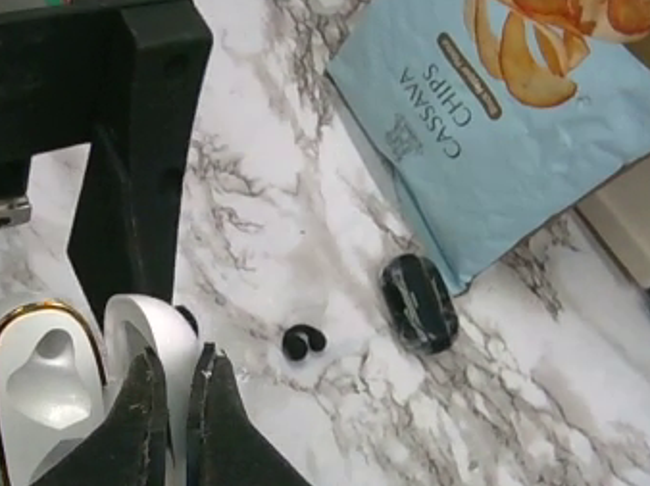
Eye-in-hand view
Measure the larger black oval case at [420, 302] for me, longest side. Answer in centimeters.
It comes to about 6.5 cm.
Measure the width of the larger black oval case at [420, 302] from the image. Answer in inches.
Roughly 1.5 in.
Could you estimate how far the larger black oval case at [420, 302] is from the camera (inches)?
It's 18.5 in away.
